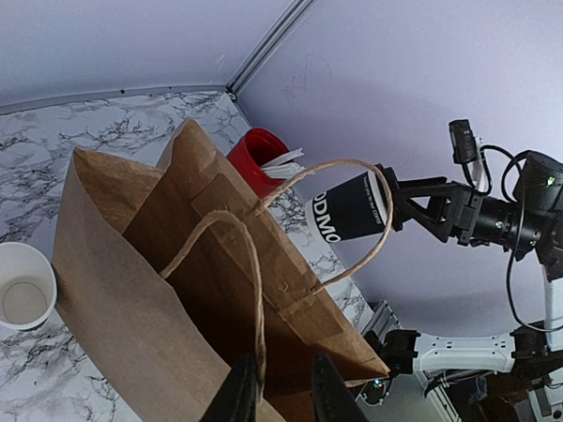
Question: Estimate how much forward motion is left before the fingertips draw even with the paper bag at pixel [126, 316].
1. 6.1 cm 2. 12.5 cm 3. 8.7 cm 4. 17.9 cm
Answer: 3

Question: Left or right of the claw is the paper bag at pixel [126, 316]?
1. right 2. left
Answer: 2

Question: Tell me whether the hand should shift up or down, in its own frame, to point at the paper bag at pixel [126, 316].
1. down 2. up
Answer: 1

